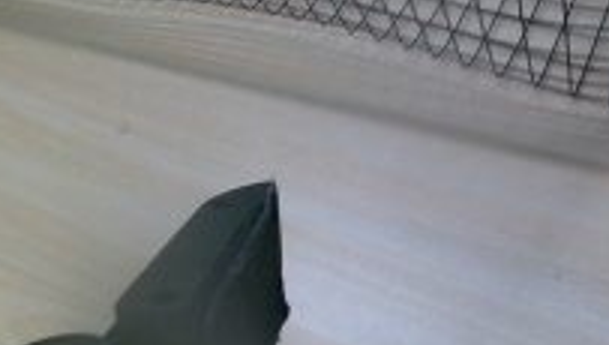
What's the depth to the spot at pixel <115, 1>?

Approx. 33.1 cm

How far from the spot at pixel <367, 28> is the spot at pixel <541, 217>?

Approx. 10.8 cm

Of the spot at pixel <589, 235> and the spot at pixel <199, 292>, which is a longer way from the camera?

The spot at pixel <589, 235>

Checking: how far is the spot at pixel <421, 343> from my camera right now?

Approx. 17.5 cm

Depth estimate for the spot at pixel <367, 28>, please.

Approx. 25.2 cm

